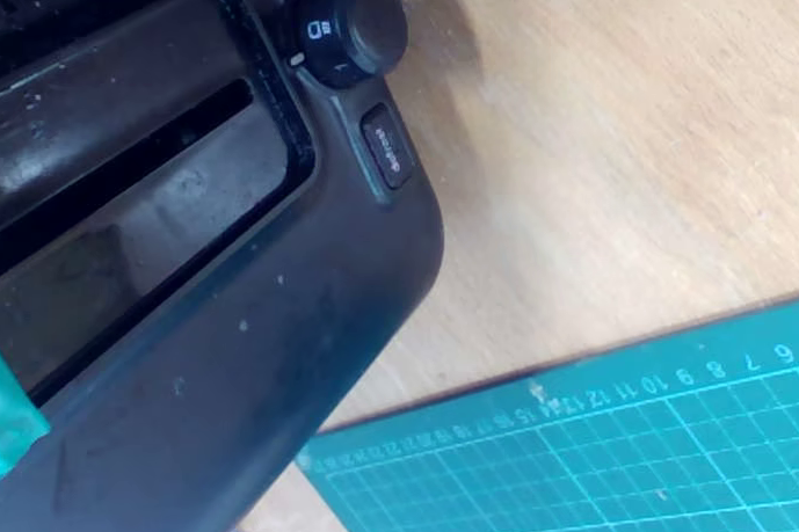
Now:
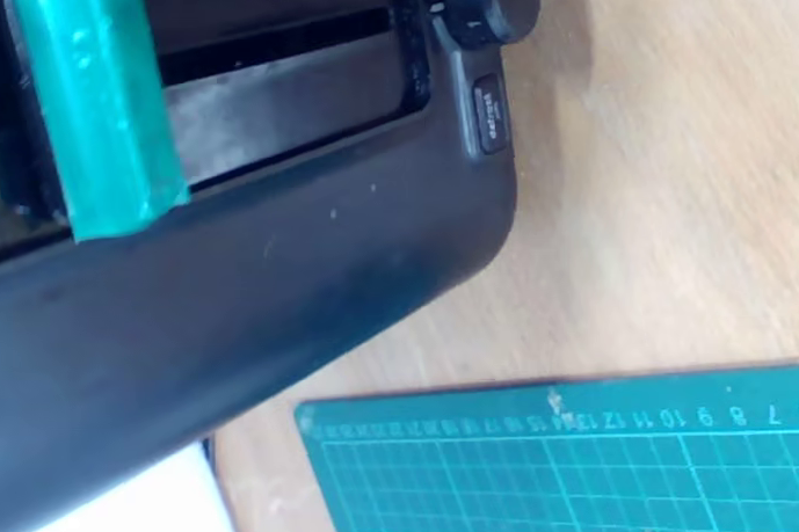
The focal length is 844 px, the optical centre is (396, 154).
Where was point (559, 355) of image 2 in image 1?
[528, 345]
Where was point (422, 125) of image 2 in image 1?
[317, 190]
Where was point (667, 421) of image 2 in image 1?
[649, 388]
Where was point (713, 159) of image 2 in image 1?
[626, 128]
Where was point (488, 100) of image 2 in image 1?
[381, 133]
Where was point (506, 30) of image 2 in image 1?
[377, 63]
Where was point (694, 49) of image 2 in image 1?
[577, 23]
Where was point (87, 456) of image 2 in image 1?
out of view
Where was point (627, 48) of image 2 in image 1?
[511, 35]
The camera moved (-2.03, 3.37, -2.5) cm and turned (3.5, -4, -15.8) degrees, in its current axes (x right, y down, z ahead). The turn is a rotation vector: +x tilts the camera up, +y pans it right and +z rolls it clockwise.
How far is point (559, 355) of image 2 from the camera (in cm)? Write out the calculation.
Same point in image 1: (528, 345)
Lens distortion: small
Corrected for the turn = (528, 345) rotated by (-3.5, 4, 15.8) degrees = (525, 440)
Shift in y = 440 - 355 = 85 px
Pixels from centre = 440 - 154 = 286 px
Depth = (focal length · move down - pixels from centre · move ahead) / shift = (844 · 3.37 - 286 · (-2.5)) / 85 = (2844.28 - (-715)) / 85 = 3559.28 / 85 = 41.9 cm
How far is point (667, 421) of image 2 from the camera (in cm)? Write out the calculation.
Same point in image 1: (649, 388)
Lens distortion: small
Corrected for the turn = (649, 388) rotated by (-3.5, 4, 15.8) degrees = (636, 521)
Shift in y = 521 - 421 = 100 px
Pixels from centre = 521 - 154 = 367 px
Depth = (focal length · move down - pixels from centre · move ahead) / shift = (844 · 3.37 - 367 · (-2.5)) / 100 = (2844.28 - (-917.5)) / 100 = 3761.78 / 100 = 37.6 cm
